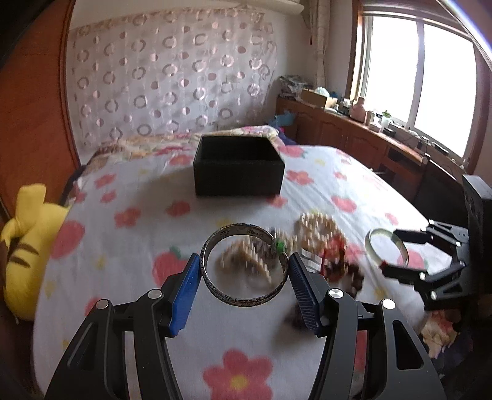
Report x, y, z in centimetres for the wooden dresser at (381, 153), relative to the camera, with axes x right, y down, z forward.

[100.2, -41.3, 108.5]

